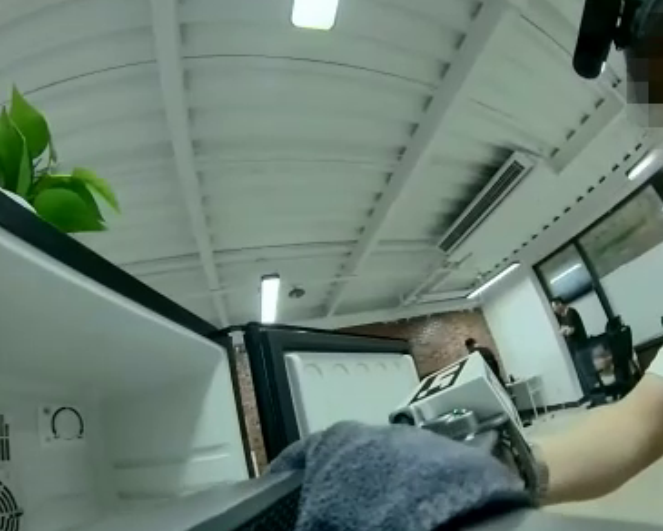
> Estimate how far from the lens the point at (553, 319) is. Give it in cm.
~360.5 cm
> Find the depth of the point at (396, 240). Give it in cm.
~333.4 cm
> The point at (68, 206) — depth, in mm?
~214 mm
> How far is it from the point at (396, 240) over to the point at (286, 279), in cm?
~144.8 cm
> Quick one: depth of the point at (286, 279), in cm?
~349.8 cm
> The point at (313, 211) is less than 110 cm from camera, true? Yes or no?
no
